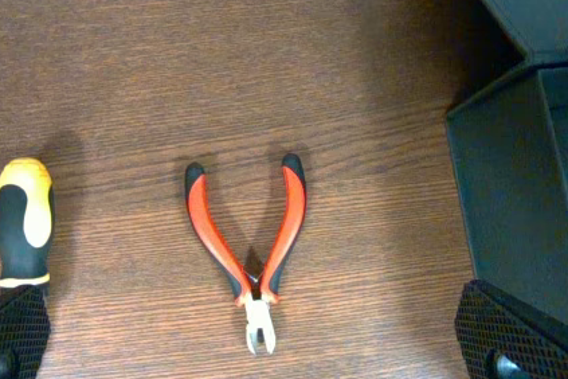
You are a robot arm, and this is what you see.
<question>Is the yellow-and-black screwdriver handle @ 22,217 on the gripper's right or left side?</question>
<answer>left</answer>
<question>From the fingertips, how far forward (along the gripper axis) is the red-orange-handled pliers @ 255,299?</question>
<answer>Approx. 107 millimeters.</answer>
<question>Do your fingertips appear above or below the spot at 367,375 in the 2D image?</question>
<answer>In the 2D image, the fingertips are above the spot at 367,375.</answer>
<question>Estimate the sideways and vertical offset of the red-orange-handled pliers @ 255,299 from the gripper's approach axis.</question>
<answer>1 millimeter to the right / 104 millimeters down.</answer>
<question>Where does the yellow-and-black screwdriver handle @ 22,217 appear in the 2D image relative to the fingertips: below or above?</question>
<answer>In the 2D image, the yellow-and-black screwdriver handle @ 22,217 is above the fingertips.</answer>
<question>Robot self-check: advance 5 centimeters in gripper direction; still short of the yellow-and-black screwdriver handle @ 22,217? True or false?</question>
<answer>True</answer>
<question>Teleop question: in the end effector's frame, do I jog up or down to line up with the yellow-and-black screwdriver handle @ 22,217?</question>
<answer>Down.</answer>
